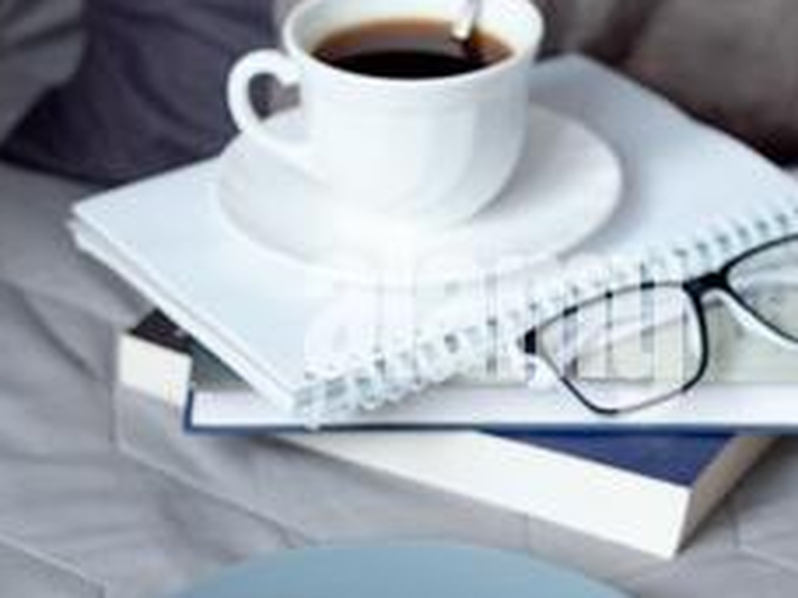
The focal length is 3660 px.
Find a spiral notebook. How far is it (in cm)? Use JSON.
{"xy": [463, 323], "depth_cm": 123.3}
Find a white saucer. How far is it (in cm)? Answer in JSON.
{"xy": [407, 257], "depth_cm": 126.2}
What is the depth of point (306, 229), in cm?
127.4
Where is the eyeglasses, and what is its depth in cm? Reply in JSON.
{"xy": [680, 323], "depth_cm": 126.0}
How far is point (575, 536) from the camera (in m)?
1.24
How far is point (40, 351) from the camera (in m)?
1.30
